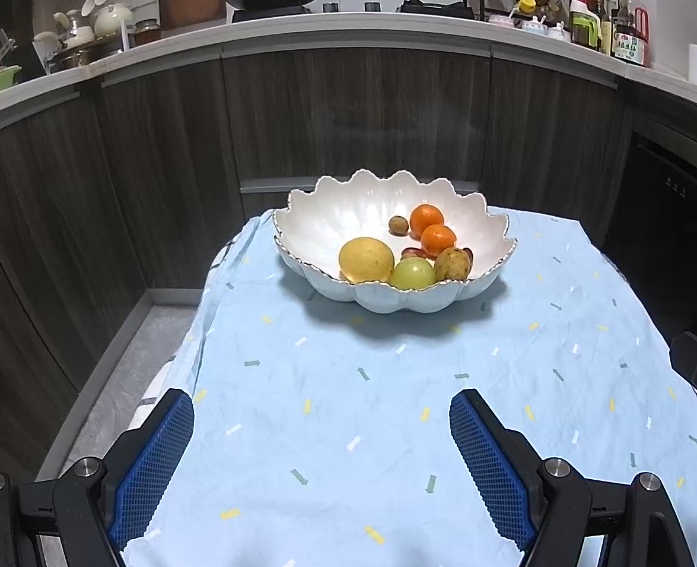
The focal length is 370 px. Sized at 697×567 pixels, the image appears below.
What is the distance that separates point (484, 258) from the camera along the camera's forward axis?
416 mm

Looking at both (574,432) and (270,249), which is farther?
(270,249)

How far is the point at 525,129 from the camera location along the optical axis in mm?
719

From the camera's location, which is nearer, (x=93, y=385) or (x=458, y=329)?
(x=458, y=329)

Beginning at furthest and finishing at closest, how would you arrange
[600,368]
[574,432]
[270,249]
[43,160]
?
1. [43,160]
2. [270,249]
3. [600,368]
4. [574,432]

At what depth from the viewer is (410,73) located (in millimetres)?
672

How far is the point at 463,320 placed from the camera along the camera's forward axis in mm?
369

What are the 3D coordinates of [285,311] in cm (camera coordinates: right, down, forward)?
(-6.6, 3.0, 37.6)

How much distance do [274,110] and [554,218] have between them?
0.606 meters

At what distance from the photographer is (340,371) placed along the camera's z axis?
1.036ft

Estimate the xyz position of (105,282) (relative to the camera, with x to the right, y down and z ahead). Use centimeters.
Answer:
(-65.6, -0.7, 83.0)

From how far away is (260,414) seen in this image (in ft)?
0.904

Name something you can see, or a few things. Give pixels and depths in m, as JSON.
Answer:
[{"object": "brownish mango-like fruit", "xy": [451, 264], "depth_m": 0.355}, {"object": "white scalloped bowl", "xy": [325, 223], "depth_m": 0.488}, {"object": "white counter", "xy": [325, 31], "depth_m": 0.621}, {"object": "light blue cloth", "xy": [385, 455], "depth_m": 0.248}, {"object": "yellow fruit", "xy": [366, 259], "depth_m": 0.371}, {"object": "green fruit", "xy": [412, 274], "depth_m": 0.360}]

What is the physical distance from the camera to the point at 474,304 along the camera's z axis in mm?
391

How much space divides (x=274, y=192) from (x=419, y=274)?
590mm

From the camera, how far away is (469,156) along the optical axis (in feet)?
2.544

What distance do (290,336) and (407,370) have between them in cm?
11.6

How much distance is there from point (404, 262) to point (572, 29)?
1.029 meters
